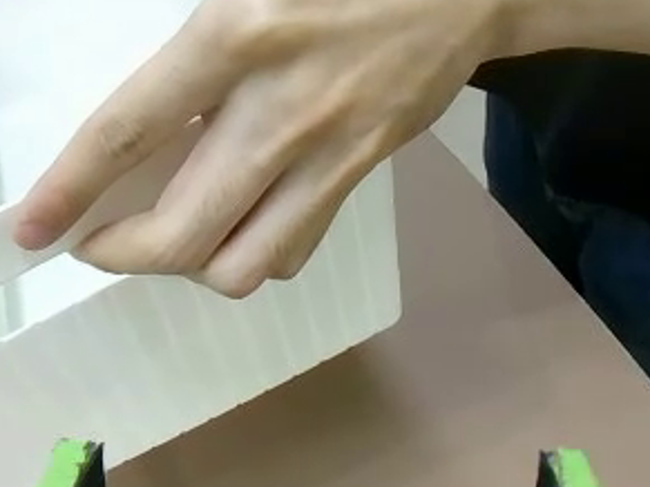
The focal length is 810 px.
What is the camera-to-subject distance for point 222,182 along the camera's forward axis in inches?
8.43

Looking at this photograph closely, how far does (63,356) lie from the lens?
0.281 meters

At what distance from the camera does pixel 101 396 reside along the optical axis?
11.94 inches

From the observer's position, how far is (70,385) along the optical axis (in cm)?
29.1

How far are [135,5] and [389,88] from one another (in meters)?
0.340

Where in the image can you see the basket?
(90,309)

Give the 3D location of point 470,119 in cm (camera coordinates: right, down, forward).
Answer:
(36.7, -30.9, 196.8)

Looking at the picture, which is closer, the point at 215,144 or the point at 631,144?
the point at 215,144

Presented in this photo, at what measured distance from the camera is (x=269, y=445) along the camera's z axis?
1.553ft

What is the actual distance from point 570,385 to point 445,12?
34.3 cm

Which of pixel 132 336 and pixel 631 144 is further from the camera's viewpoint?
pixel 631 144

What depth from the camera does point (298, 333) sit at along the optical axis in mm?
344

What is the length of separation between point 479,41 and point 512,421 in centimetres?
31.3

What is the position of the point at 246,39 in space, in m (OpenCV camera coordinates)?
(-0.020, -0.053, 0.201)

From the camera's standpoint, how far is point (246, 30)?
20.0 centimetres

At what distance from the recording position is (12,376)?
0.273m

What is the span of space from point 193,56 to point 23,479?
0.205 metres
